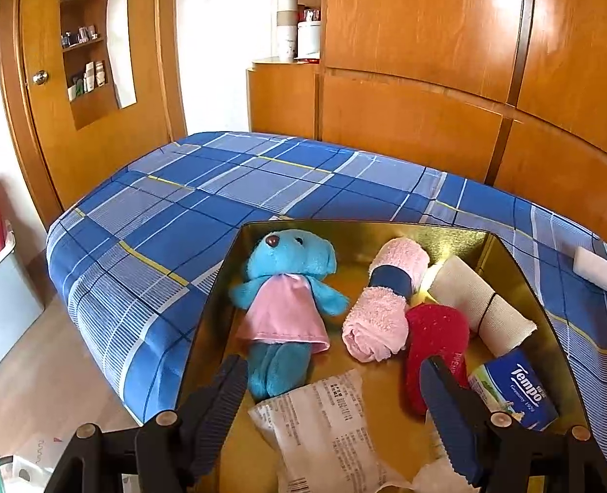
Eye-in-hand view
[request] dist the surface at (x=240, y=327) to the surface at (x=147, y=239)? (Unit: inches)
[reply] 8.7 in
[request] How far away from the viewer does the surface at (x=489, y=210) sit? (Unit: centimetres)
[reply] 39.8 cm
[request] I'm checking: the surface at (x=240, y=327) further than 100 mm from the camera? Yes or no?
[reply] yes
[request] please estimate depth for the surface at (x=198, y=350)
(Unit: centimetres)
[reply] 18.7 cm
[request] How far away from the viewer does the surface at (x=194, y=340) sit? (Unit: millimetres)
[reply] 185 mm
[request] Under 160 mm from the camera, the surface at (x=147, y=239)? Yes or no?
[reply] no
